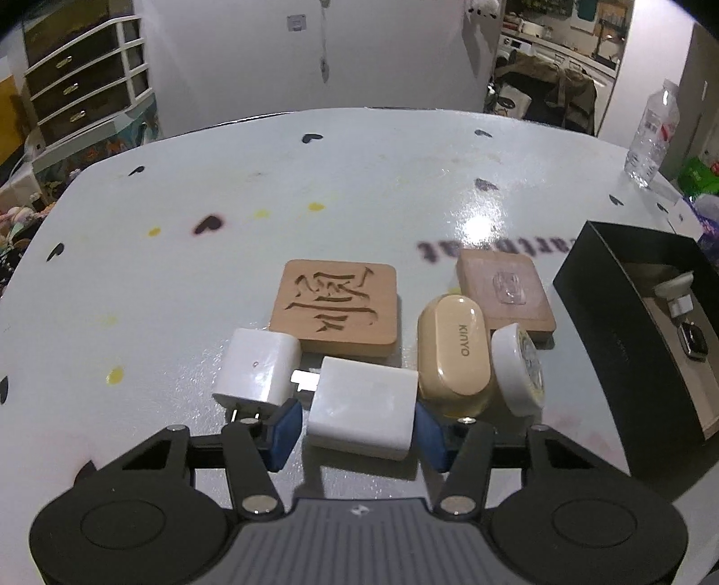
Question: From the camera's point of view, how much farther is pixel <576, 274> than pixel <158, 488>?
Answer: I'd say 0.157 metres.

Question: From the camera's point of view, how much farther is pixel <232, 95> than pixel <317, 114>?
Answer: I'd say 0.382 metres.

Question: If I'm looking through this camera, how far away is pixel <426, 288>?
Answer: Approximately 0.240 metres.

Question: I want to know how far pixel <317, 114> is from pixel <158, 488>.
Answer: 0.523 metres or so.

Question: Checking: how far is pixel <289, 281> from my camera right now?
Answer: I'd say 0.213 metres.

Question: Work out how far pixel <120, 285> is from the camera's viewpoint.
Answer: Looks like 0.237 metres.

